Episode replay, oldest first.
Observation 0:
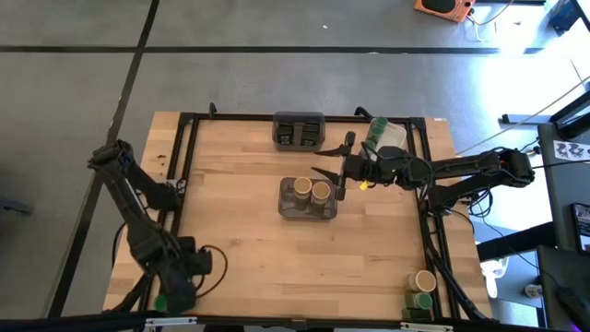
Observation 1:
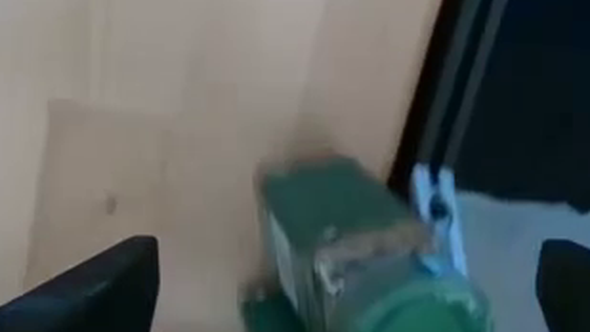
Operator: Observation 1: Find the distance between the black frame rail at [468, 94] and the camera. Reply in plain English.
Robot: The camera is separated from the black frame rail at [468, 94] by 256 mm.
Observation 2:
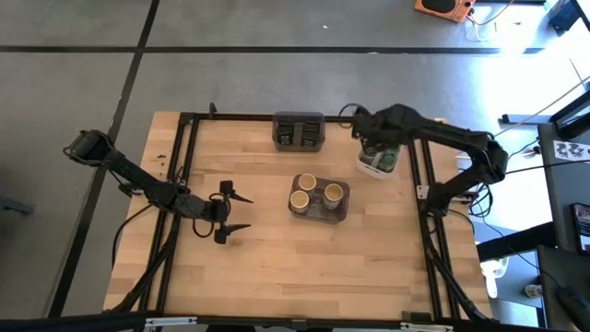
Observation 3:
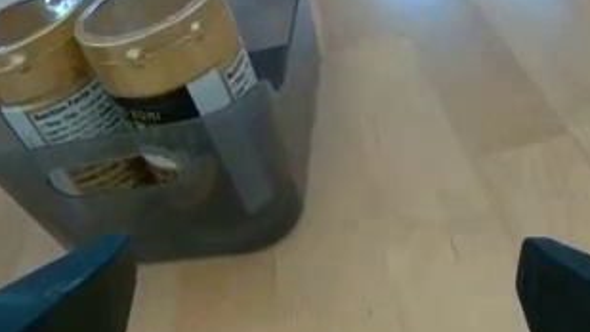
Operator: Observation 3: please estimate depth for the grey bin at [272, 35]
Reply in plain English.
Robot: The distance from the camera to the grey bin at [272, 35] is 339 mm.
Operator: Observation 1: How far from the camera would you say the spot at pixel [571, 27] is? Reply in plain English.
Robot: The spot at pixel [571, 27] is at a depth of 264 mm.
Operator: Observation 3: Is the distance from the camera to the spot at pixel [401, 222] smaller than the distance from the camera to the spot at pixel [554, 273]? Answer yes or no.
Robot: no
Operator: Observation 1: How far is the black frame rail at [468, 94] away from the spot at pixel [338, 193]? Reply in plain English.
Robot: The Euclidean distance from the black frame rail at [468, 94] to the spot at pixel [338, 193] measures 76 mm.
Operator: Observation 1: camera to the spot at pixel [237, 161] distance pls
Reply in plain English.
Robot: Looking through the camera, the spot at pixel [237, 161] is about 248 mm away.
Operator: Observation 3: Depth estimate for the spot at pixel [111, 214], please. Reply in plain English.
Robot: Looking through the camera, the spot at pixel [111, 214] is about 267 mm away.
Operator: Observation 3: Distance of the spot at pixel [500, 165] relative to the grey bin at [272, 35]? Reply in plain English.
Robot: Measured point to point, the grey bin at [272, 35] and the spot at pixel [500, 165] are 141 mm apart.
